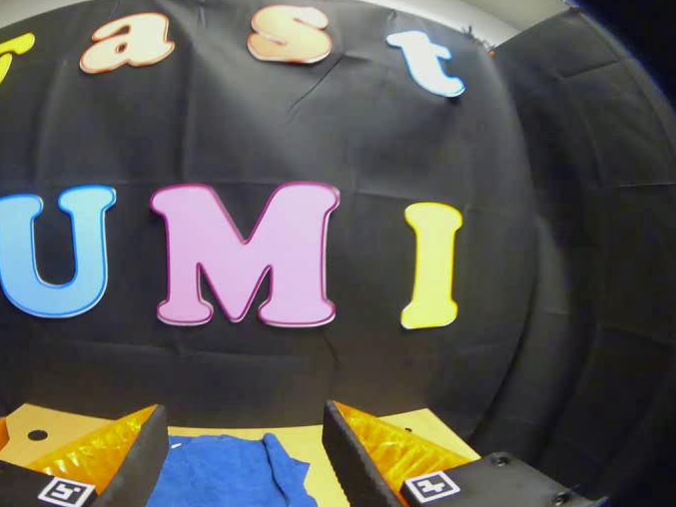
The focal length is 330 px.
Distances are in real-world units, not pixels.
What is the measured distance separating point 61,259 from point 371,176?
2.229 feet

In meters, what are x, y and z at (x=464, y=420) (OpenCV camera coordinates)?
(0.454, 0.568, 0.842)

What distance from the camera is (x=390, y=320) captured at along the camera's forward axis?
0.694 m

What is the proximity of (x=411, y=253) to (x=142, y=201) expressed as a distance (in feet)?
1.886

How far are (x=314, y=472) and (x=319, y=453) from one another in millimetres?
75

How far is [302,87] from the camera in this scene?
61.9 cm

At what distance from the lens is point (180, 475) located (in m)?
0.404

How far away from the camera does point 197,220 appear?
0.557 m

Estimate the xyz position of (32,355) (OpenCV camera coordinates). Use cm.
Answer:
(-67.1, 26.5, 43.8)

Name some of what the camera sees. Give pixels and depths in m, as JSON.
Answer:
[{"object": "garment", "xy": [231, 497], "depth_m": 0.371}]

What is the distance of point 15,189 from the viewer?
39.8 centimetres

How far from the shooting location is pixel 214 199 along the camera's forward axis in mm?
565

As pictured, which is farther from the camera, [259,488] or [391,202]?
[391,202]

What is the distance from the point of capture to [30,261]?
1.392ft

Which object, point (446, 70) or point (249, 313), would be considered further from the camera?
point (446, 70)

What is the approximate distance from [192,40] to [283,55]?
0.215m

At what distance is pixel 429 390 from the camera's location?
0.771 m
